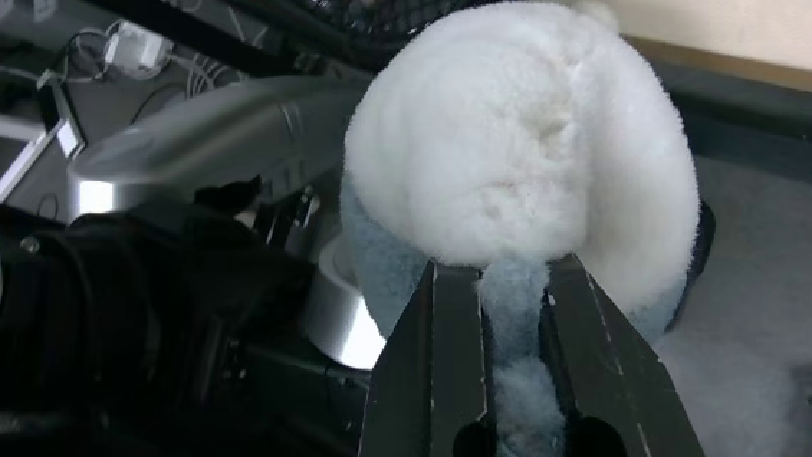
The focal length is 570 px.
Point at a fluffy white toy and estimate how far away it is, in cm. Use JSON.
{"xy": [518, 132], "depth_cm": 8.7}
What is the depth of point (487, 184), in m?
0.083
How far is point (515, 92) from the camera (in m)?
0.090
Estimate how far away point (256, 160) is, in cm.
42.5
